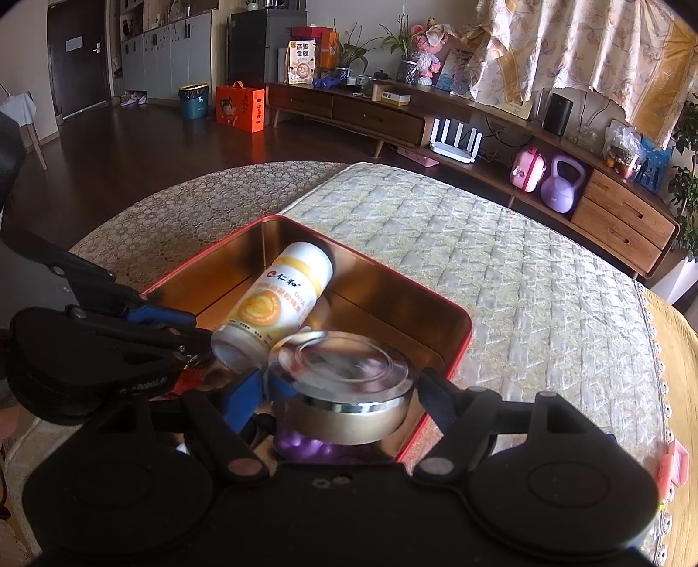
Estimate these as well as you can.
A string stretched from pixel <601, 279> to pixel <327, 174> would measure 44.2 centimetres.
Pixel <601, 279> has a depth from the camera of 36.0 centimetres.
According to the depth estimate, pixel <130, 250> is 31.2 centimetres from the camera.
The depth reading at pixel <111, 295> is 14.9 centimetres.
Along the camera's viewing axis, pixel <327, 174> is 47.1 centimetres out.
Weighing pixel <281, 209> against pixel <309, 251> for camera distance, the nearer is pixel <309, 251>.
